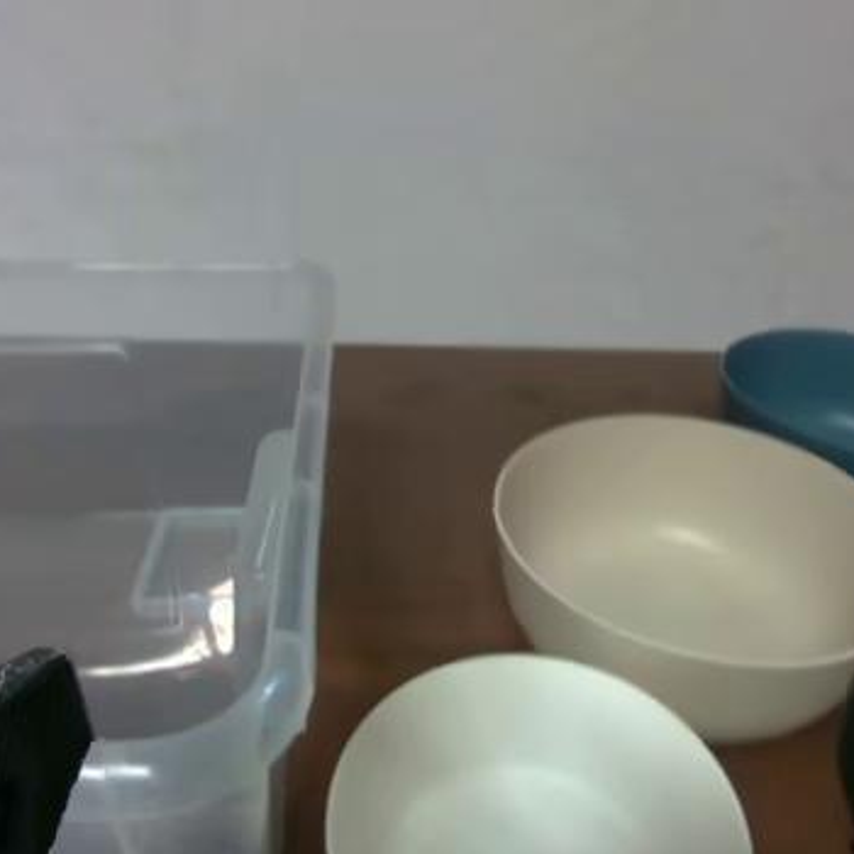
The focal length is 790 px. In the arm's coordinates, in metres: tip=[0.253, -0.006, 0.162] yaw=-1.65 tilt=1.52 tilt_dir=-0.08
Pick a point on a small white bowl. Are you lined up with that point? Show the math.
Small white bowl: at (523, 772)
Going straight down, the gripper lands: below the image
Error right in the image ≈ 0.025 m
Error up in the image ≈ 0.120 m
Image right, in the arm's axes = (cos(yaw), sin(yaw)) = (cos(-1.65), sin(-1.65)) = (-0.079, -0.997)
Image up, in the arm's axes = (-sin(yaw), cos(yaw)) = (0.997, -0.079)
Move = error right · image right + error up · image up = 0.025 · (-0.079, -0.997) + 0.120 · (0.997, -0.079) = (0.118, -0.034) m
Target = tip + move = (0.253, -0.006) + (0.118, -0.034) = (0.371, -0.040) m
Length of the move = √(0.118² + (-0.034)²) = 0.123 m
Lined up (within 0.02 m)? 0.123 ≥ 0.02, so no
